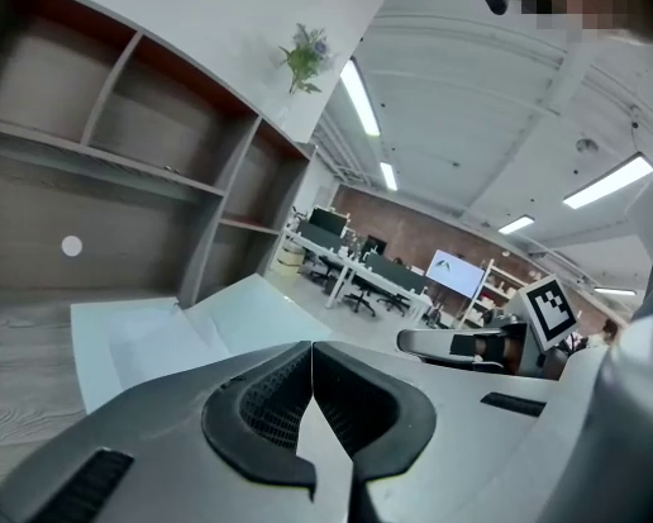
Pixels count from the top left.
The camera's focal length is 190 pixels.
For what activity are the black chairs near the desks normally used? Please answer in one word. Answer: Sitting
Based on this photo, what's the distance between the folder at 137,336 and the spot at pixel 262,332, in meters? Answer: It's about 0.29 metres.
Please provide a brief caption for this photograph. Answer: Gripper beside shelving in an office
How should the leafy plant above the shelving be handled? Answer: Gently, without crushing its leaves
